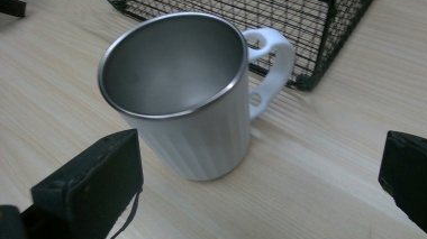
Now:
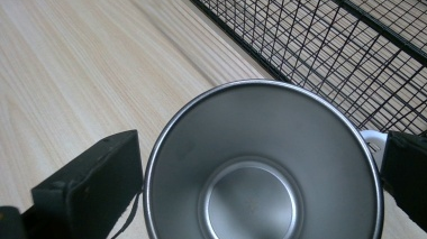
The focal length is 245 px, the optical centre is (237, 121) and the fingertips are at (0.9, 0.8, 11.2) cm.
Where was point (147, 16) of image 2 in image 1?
[101, 37]
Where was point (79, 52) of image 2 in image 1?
[48, 74]
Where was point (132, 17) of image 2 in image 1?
[88, 40]
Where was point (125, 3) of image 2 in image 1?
[81, 33]
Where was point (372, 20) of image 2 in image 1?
out of view
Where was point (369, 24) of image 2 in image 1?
out of view
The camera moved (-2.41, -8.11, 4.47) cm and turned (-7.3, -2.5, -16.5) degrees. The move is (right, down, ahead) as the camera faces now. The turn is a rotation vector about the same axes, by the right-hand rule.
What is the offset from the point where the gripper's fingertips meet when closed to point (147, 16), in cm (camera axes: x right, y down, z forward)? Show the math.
In image 1: (101, 37)
Lens distortion: small
Without the rotation = (101, 37) rotated by (7.3, 2.5, 16.5) degrees = (141, -33)
Parallax in y = -33 - 16 = -49 px
Pixels from centre = -33 - 121 = -154 px
Depth = (focal length × move down - pixels from centre × move ahead) / parallax = (245 × (-8.11) - (-154) × 4.47) / (-49) = (-1986.95 - (-688.38)) / (-49) = -1298.57 / (-49) = 26.5 cm
Right of the camera ≈ -9.8 cm
Down from the camera ≈ -11.5 cm
From the fingertips = (right, down, depth) - fingertips = (-9.8, -11.5, 26.5) - (0.9, 0.8, 11.2) = (-10.7, -12.3, 15.3) cm
Would the fingertips close on that exact spot? no
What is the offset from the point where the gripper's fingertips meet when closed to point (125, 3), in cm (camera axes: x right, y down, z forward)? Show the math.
In image 1: (81, 33)
Lens distortion: small
Without the rotation = (81, 33) rotated by (7.3, 2.5, 16.5) degrees = (123, -43)
Parallax in y = -43 - 3 = -46 px
Pixels from centre = -43 - 121 = -164 px
Depth = (focal length × move down - pixels from centre × move ahead) / parallax = (245 × (-8.11) - (-164) × 4.47) / (-46) = (-1986.95 - (-733.08)) / (-46) = -1253.87 / (-46) = 27.3 cm
Right of the camera ≈ -12.7 cm
Down from the camera ≈ -13.4 cm
From the fingertips = (right, down, depth) - fingertips = (-12.7, -13.4, 27.3) - (0.9, 0.8, 11.2) = (-13.6, -14.2, 16.1) cm
Would the fingertips close on that exact spot? no
